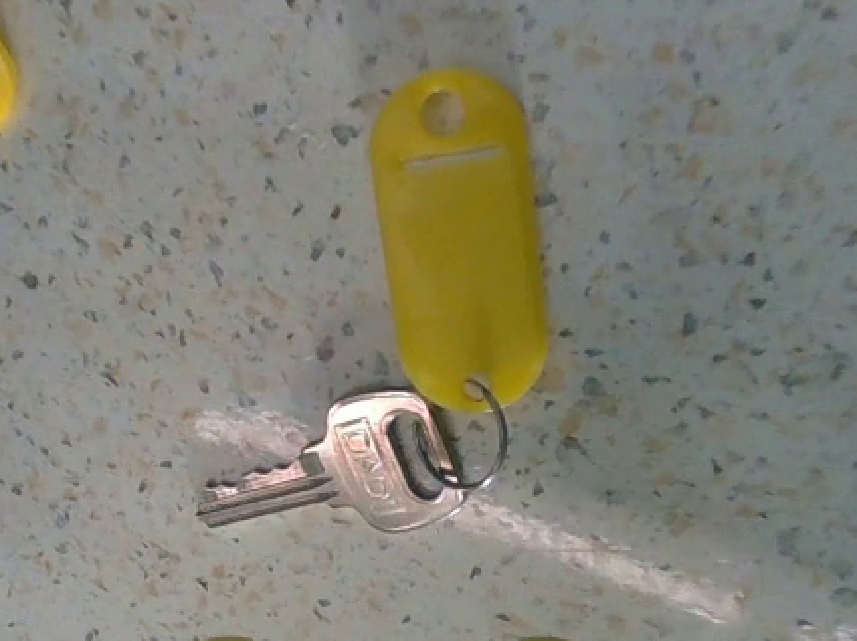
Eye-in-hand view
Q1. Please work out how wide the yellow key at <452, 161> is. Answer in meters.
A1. Side to side, the width of the yellow key at <452, 161> is about 0.022 meters.

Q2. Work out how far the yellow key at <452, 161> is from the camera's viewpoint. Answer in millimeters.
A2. The z-distance from the camera to the yellow key at <452, 161> is 107 millimeters.

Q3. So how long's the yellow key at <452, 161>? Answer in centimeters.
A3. The object referred to as the yellow key at <452, 161> is roughly 4.8 centimeters long.

